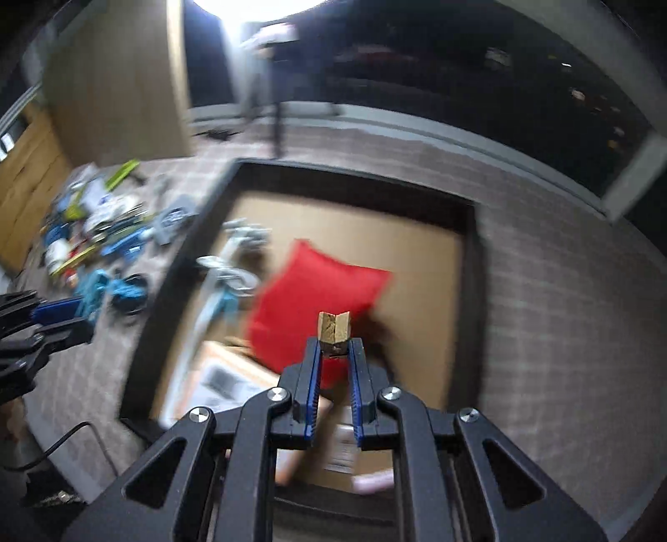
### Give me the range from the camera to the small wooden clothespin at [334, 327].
11.8 centimetres

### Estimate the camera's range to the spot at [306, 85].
35.7 centimetres

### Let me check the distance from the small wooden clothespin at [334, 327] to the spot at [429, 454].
7.5 centimetres

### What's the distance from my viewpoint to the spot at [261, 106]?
39.0 centimetres

